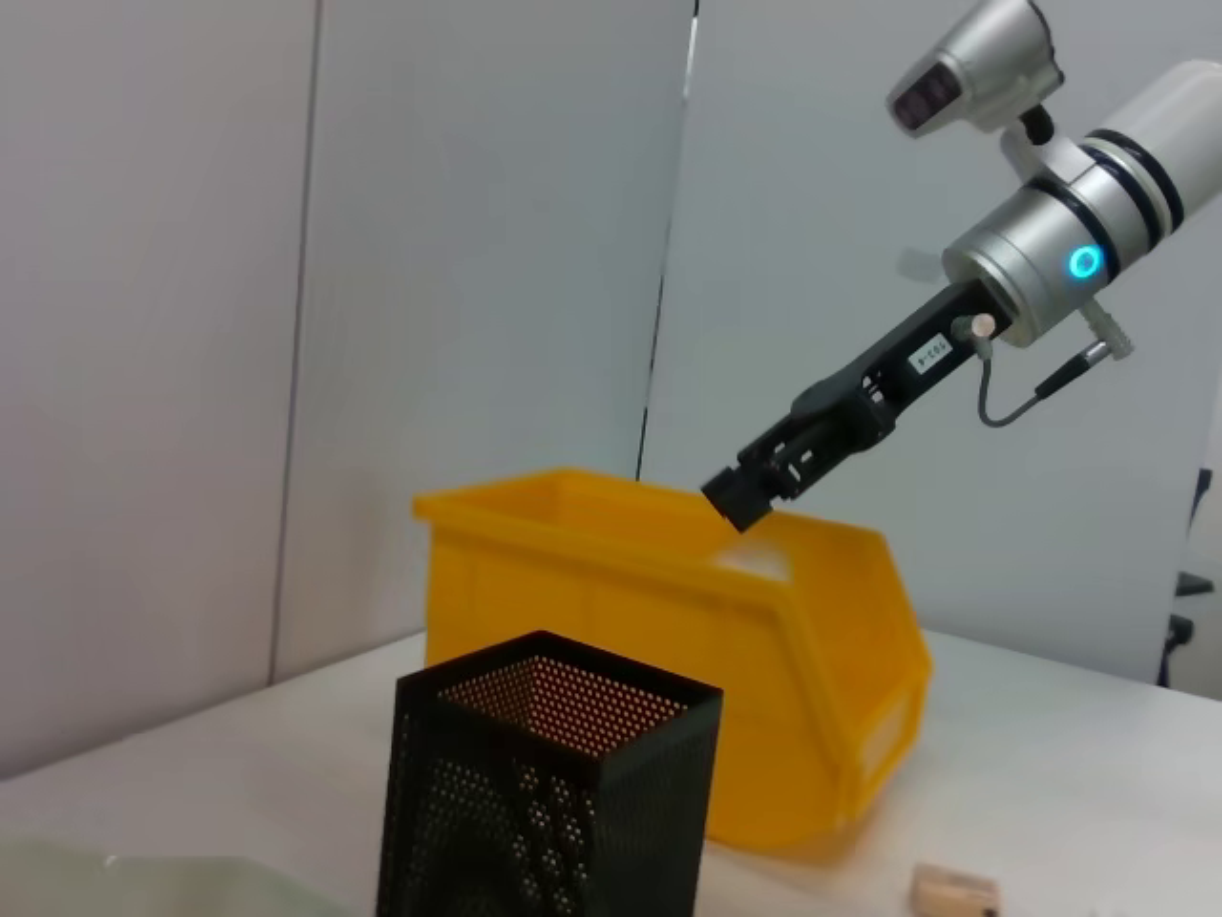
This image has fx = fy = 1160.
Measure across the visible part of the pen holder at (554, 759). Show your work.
True size ~ 9.6 cm
Edges: (389, 767), (707, 797)
Apparent size = sqrt((707 - 389)**2 + (797 - 767)**2) = 319 px
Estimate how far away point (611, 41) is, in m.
0.807
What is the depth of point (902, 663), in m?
0.567
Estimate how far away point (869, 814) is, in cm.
54.1
